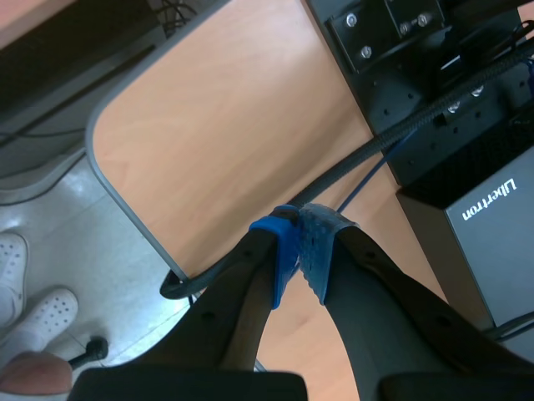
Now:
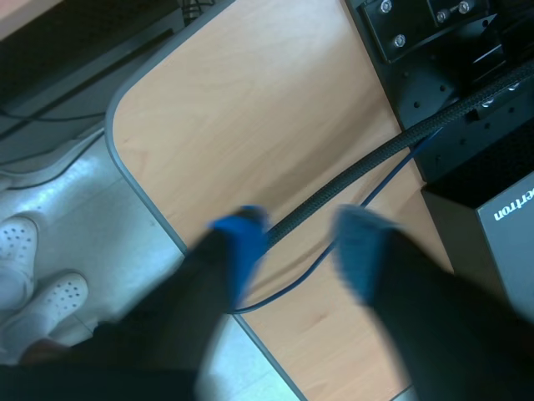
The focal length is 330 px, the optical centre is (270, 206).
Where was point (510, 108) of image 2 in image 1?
[476, 113]
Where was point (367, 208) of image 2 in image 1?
[344, 212]
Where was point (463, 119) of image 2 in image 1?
[432, 124]
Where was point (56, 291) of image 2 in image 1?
[44, 307]
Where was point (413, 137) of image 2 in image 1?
[385, 141]
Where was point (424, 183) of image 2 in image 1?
[398, 186]
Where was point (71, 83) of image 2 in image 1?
[56, 99]
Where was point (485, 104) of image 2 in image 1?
[451, 110]
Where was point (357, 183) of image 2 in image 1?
[333, 188]
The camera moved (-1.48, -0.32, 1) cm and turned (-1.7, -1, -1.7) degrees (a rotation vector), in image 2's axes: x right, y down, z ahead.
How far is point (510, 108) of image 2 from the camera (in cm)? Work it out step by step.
Match in image 1: (476, 113)
Lens distortion: small
Without the rotation = (476, 113) rotated by (1.7, 1, 1.7) degrees = (489, 108)
Parallax in x = 489 - 510 = -21 px
Pixels from centre = 489 - 270 = 219 px
Depth = (focal length * move right - pixels from centre * move ahead) / parallax = (330 * (-1.48) - 219 * 1) / (-21) = (-488.4 - 219) / (-21) = -707.4 / (-21) = 33.7 cm
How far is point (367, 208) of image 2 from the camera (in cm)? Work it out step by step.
Match in image 1: (344, 212)
Lens distortion: small
Without the rotation = (344, 212) rotated by (1.7, 1, 1.7) degrees = (350, 205)
Parallax in x = 350 - 367 = -17 px
Pixels from centre = 350 - 270 = 80 px
Depth = (focal length * move right - pixels from centre * move ahead) / parallax = (330 * (-1.48) - 80 * 1) / (-17) = (-488.4 - 80) / (-17) = -568.4 / (-17) = 33.4 cm
